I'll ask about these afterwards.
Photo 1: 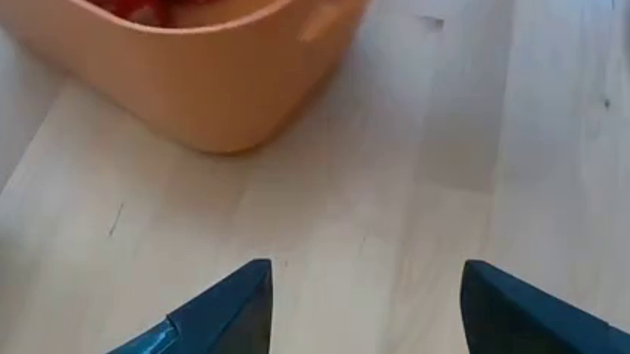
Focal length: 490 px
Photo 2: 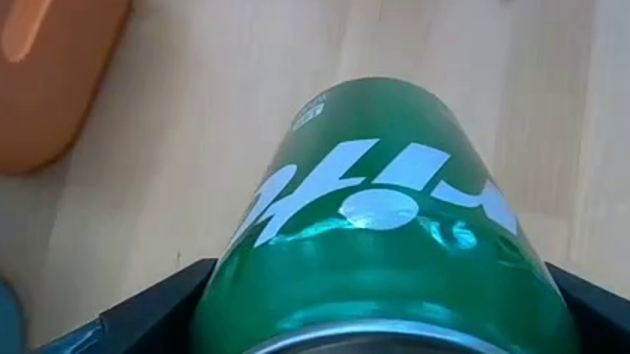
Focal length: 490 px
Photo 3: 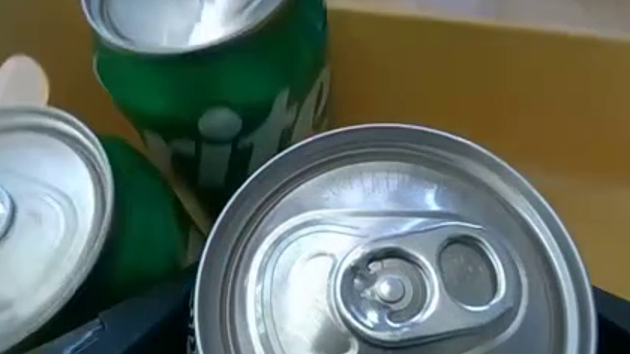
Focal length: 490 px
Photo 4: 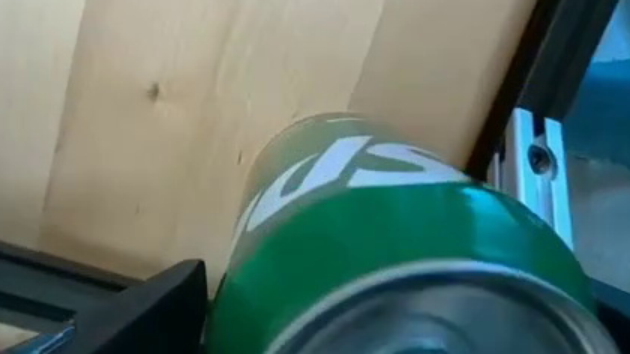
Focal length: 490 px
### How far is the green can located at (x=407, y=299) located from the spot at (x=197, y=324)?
2.0 inches

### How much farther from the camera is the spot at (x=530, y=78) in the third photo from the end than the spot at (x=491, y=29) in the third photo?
4.5 inches

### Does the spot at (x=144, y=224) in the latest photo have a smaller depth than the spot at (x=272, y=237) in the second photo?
No

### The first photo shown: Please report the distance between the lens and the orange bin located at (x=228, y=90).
9.0 inches

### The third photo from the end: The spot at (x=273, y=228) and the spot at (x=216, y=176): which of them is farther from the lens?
The spot at (x=216, y=176)

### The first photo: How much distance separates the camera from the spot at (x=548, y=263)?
10.4 inches

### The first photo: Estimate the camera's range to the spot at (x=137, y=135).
11.9 inches

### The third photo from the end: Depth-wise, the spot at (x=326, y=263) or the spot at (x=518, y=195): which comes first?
The spot at (x=326, y=263)

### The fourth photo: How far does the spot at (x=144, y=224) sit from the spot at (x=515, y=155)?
5.3 inches

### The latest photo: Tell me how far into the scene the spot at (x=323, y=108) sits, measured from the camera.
6.8 inches

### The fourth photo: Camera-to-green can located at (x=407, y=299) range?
2.6 inches

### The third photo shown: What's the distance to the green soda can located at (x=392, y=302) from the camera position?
2.7 inches

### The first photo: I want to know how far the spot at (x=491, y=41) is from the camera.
13.3 inches

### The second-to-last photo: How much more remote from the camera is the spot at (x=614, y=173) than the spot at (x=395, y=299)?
5.1 inches

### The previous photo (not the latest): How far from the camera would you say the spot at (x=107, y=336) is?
2.7 inches

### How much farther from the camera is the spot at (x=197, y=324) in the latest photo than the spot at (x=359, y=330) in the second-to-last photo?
1.3 inches

